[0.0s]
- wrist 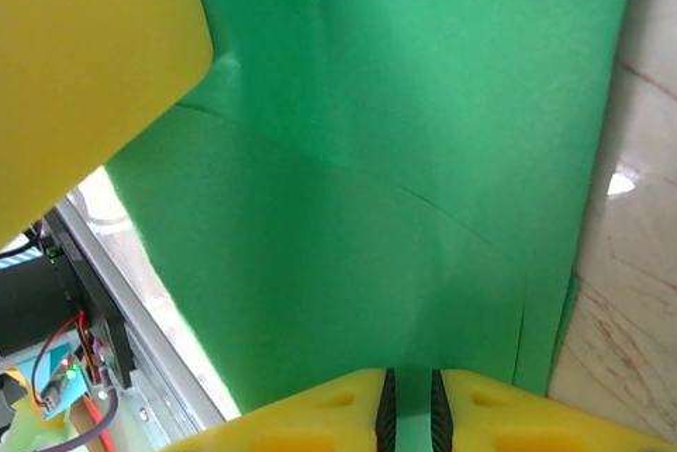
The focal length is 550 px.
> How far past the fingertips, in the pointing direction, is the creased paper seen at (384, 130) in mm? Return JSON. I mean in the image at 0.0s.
{"estimate_mm": 8}
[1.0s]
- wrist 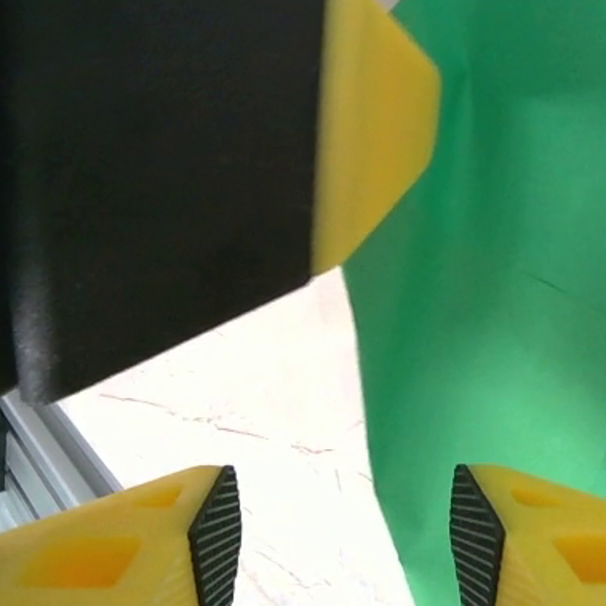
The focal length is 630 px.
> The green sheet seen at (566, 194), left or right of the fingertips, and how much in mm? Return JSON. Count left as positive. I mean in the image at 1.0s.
{"left_mm": -40}
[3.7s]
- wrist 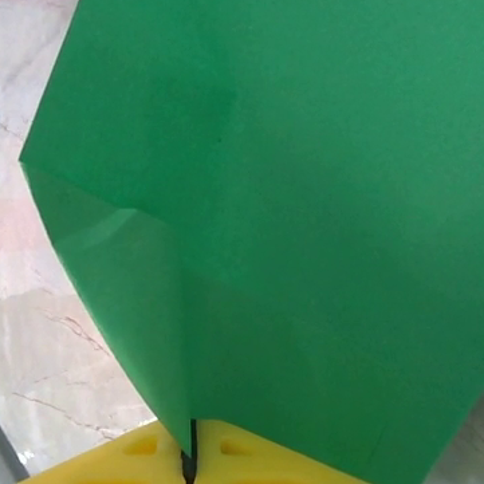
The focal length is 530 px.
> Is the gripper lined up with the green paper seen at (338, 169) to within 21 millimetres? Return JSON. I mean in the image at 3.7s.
{"estimate": false}
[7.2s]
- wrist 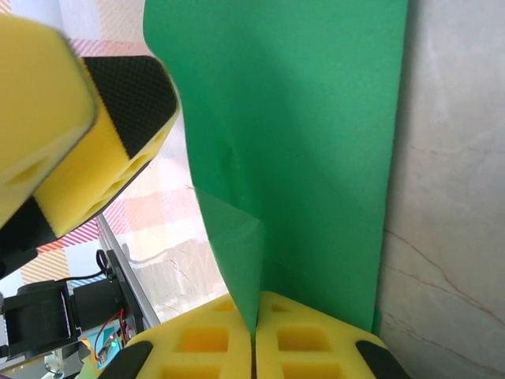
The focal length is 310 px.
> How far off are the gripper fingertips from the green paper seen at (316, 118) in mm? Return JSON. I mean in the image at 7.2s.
{"estimate_mm": 58}
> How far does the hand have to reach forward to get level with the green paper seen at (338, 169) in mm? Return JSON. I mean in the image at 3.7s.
{"estimate_mm": 26}
